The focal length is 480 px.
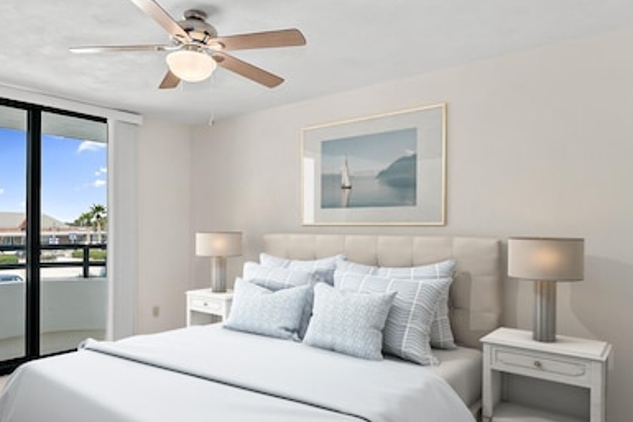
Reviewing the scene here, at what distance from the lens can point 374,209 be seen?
3.92 metres

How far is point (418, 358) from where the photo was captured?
2.76 m

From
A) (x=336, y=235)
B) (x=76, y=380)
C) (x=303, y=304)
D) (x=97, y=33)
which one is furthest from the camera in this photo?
(x=336, y=235)

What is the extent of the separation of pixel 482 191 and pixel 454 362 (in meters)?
1.20

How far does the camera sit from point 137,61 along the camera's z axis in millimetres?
3154

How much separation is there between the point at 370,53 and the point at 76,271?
3.90 metres

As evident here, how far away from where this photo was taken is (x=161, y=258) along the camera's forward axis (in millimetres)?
4864

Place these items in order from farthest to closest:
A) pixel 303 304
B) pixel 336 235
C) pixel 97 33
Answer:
pixel 336 235, pixel 303 304, pixel 97 33

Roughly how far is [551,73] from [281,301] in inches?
85.5

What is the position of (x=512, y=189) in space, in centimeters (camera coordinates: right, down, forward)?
(123, -13, 336)

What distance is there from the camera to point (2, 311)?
4448mm

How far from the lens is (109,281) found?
4.33 metres

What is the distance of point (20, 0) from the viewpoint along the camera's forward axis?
2.26m

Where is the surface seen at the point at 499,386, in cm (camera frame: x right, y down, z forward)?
(109, 108, 309)

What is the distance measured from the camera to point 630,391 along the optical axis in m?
2.95

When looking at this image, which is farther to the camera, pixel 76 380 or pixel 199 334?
pixel 199 334

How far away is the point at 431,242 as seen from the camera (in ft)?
11.4

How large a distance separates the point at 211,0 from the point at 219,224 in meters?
2.82

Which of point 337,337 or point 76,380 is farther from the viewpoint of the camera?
point 337,337

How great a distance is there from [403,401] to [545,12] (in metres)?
2.12

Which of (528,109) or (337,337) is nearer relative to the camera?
(337,337)

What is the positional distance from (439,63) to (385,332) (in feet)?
6.10

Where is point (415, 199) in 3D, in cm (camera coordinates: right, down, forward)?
(70, -8, 373)
